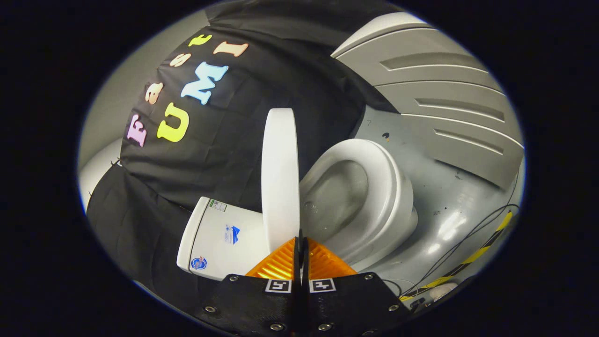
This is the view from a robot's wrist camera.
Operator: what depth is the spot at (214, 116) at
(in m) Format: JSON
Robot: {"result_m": 0.843}
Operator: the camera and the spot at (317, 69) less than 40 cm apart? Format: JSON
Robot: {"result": false}
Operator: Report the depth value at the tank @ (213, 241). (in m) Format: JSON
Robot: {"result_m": 0.373}
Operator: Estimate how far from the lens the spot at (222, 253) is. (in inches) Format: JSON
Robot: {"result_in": 14.0}
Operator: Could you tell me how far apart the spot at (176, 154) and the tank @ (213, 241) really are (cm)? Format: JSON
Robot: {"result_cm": 92.3}
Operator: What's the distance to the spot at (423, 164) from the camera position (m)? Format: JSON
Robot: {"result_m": 0.543}
